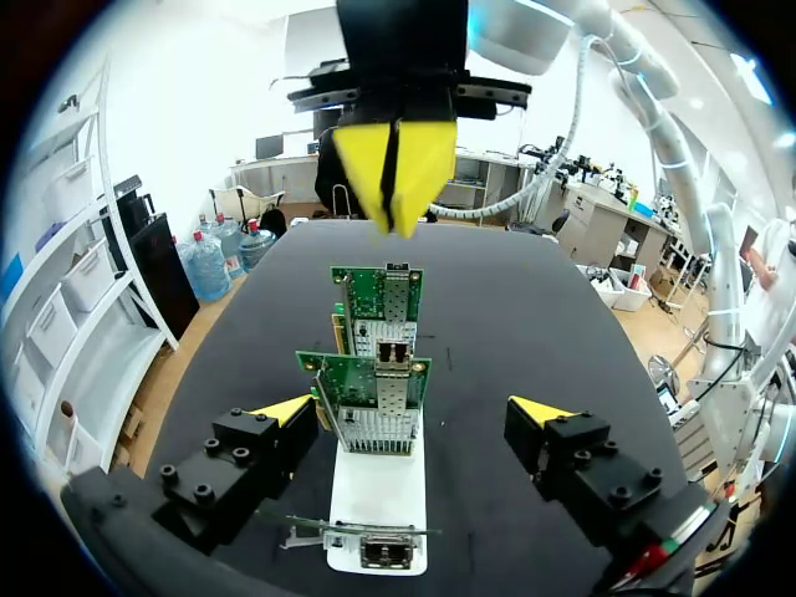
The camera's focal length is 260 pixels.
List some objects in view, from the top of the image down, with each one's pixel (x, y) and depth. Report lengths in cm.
1. black monitor: [326, 118], 196.1 cm
2. black monitor: [268, 147], 195.8 cm
3. gray desk: [480, 179], 243.7 cm
4. beige chair: [239, 203], 153.2 cm
5. gray desk: [597, 222], 146.7 cm
6. green circuit board: [368, 289], 18.6 cm
7. white storage bin: [608, 297], 153.2 cm
8. white storage bin: [632, 300], 154.8 cm
9. gray desk: [503, 314], 38.0 cm
10. green circuit board: [347, 381], 13.1 cm

